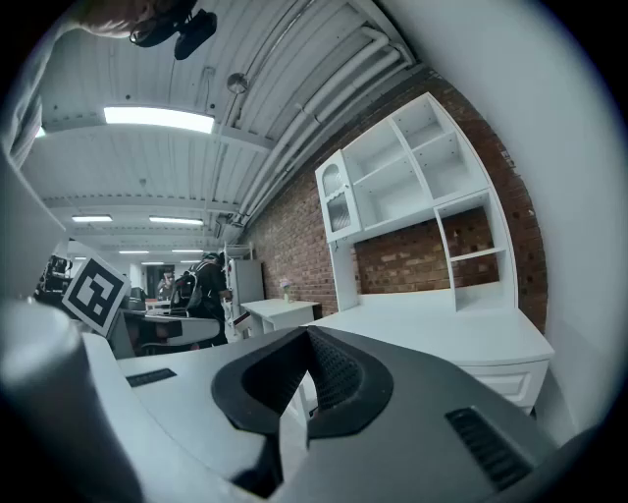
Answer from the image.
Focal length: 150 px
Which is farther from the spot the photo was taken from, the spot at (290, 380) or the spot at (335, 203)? spot at (335, 203)
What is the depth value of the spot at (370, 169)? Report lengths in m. 1.03
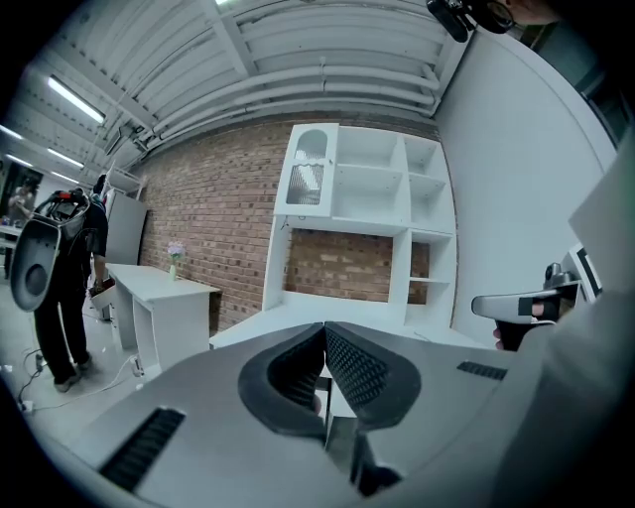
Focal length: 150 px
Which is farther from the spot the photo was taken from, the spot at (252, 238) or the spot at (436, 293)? spot at (252, 238)
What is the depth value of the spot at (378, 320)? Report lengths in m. 0.73
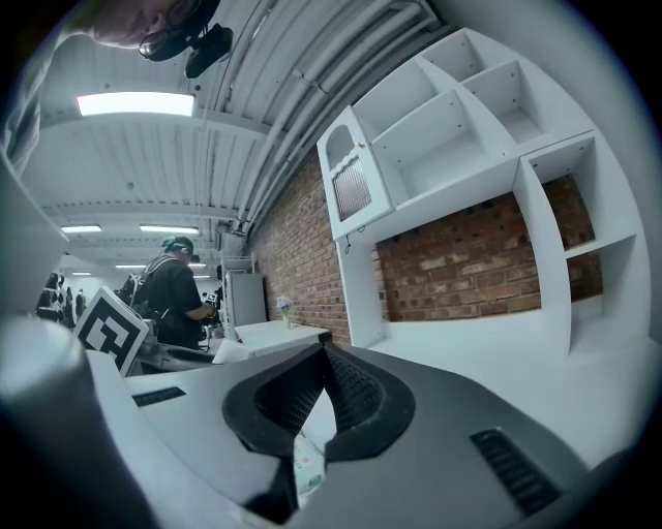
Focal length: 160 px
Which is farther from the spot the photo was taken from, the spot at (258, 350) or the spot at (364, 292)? spot at (258, 350)
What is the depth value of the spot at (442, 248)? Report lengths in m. 0.60
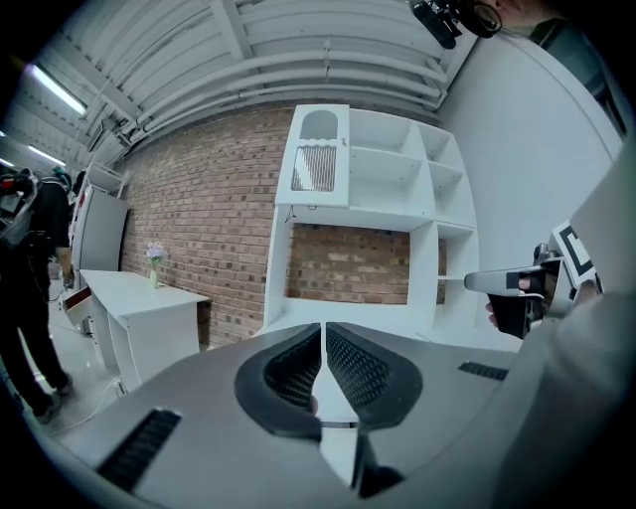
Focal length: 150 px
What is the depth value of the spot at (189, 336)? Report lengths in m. 0.65
